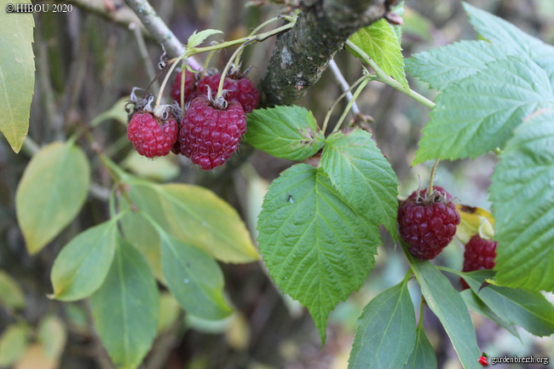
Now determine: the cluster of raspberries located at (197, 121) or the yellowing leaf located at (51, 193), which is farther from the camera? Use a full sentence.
Between the cluster of raspberries located at (197, 121) and the yellowing leaf located at (51, 193), the one lying at greater depth is the yellowing leaf.
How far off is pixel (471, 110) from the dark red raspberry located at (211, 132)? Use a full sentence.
The dark red raspberry located at (211, 132) and pixel (471, 110) are 7.1 cm apart.
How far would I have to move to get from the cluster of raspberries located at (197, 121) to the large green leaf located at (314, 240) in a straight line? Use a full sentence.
From the cluster of raspberries located at (197, 121) to the large green leaf located at (314, 240) it is 4.9 cm.
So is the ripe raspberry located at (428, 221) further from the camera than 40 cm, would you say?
no
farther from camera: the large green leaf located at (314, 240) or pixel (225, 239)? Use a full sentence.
Ranking the large green leaf located at (314, 240) and pixel (225, 239) by depth, the farther comes out as pixel (225, 239).
